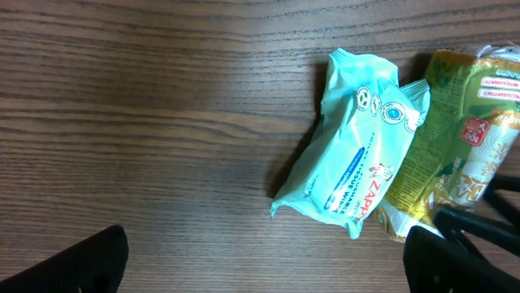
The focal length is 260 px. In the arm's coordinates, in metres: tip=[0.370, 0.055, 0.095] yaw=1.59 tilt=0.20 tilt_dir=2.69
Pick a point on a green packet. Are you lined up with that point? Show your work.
Green packet: pixel (466, 134)
Where the gripper would land: (246, 154)
Error right in the picture ≈ 0.128 m
Error up in the picture ≈ 0.025 m
Picture right, in the arm's axes = (cos(yaw), sin(yaw)) = (cos(1.59), sin(1.59)) = (-0.019, 1.000)
Picture up, in the arm's axes = (-sin(yaw), cos(yaw)) = (-1.000, -0.019)
Move = error right × picture right + error up × picture up = 0.128 × (-0.019, 1.000) + 0.025 × (-1.000, -0.019) = (-0.027, 0.128) m
Target = tip + move = (0.370, 0.055) + (-0.027, 0.128) = (0.343, 0.183) m
Distance to move = √((-0.027)² + 0.128²) = 0.131 m
Lined up (within 0.02 m)? 0.131 ≥ 0.02, so no
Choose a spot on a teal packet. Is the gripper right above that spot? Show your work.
Teal packet: pixel (374, 112)
Where the gripper would land: (246, 154)
Error right in the picture ≈ 0.077 m
Error up in the picture ≈ 0.036 m
Picture right, in the arm's axes = (cos(yaw), sin(yaw)) = (cos(1.59), sin(1.59)) = (-0.019, 1.000)
Picture up, in the arm's axes = (-sin(yaw), cos(yaw)) = (-1.000, -0.019)
Move = error right × picture right + error up × picture up = 0.077 × (-0.019, 1.000) + 0.036 × (-1.000, -0.019) = (-0.037, 0.076) m
Target = tip + move = (0.370, 0.055) + (-0.037, 0.076) = (0.333, 0.131) m
Distance to move = √((-0.037)² + 0.076²) = 0.085 m
Lined up (within 0.02 m)? 0.085 ≥ 0.02, so no
